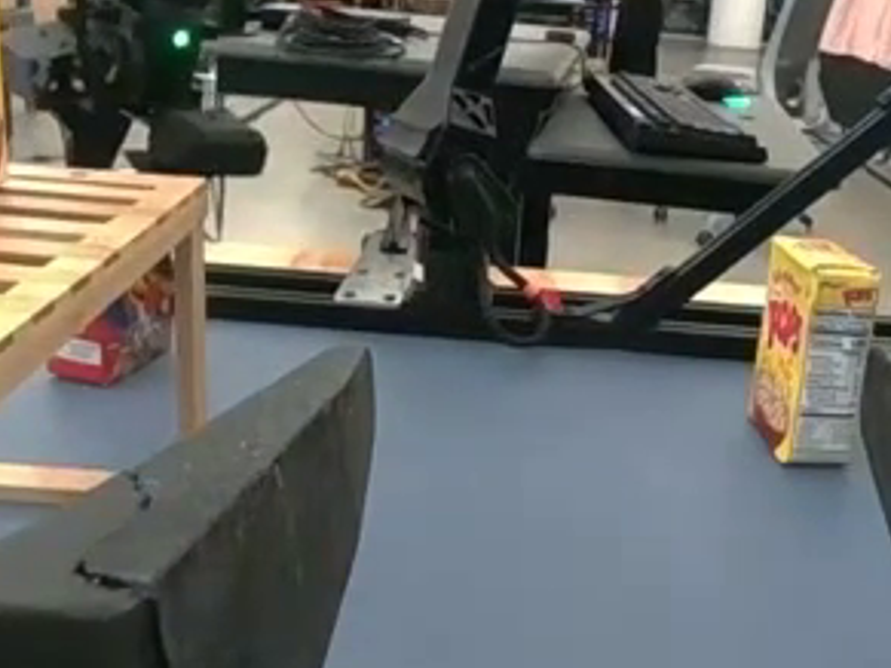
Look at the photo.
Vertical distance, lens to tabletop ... 12 inches
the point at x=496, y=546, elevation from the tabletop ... 0 inches
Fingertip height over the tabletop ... 10 inches
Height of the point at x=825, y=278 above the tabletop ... 5 inches
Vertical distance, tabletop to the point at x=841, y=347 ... 3 inches
